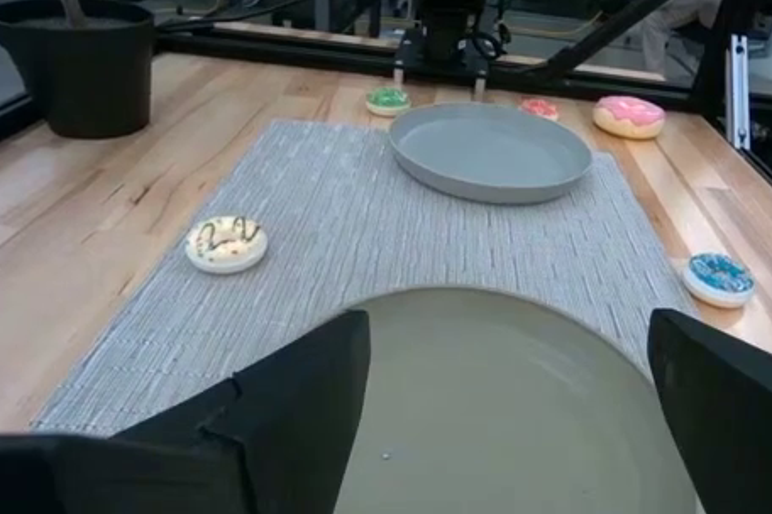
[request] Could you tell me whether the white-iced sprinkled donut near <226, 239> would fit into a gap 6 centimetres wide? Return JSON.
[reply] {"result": true}
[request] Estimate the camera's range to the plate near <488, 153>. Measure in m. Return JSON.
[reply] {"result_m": 0.553}
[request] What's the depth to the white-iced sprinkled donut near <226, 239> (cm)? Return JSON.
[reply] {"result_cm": 35.3}
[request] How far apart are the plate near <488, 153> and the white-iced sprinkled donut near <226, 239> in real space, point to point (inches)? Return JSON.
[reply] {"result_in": 11.1}
